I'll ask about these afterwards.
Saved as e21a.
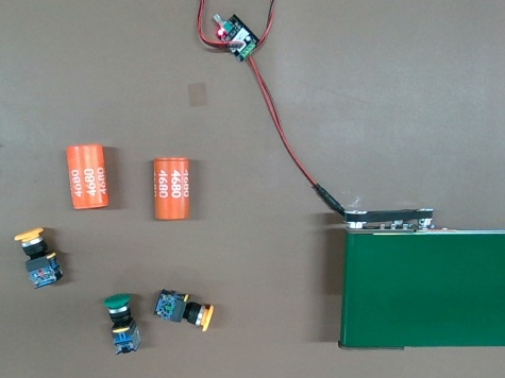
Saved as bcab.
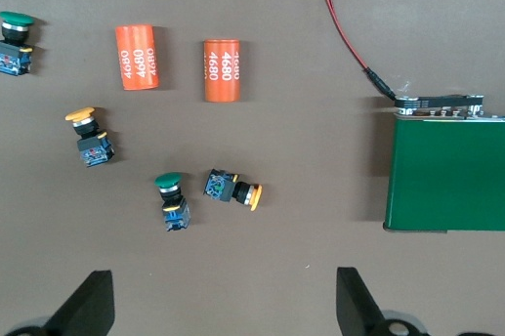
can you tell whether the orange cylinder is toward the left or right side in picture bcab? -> left
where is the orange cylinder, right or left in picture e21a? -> left
